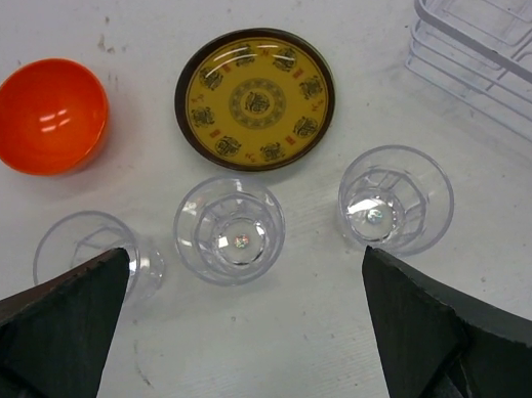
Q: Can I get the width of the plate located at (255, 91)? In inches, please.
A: 5.9
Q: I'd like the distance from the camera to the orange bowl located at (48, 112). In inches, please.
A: 15.2
